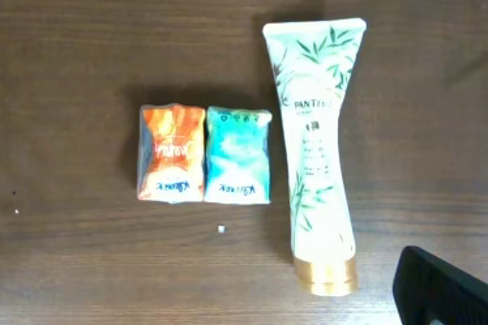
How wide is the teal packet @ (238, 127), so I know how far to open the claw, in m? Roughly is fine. 0.05 m
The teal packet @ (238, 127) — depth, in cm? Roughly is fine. 32 cm
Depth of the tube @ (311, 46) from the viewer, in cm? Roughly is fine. 32 cm
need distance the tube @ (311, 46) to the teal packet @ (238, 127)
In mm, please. 83 mm
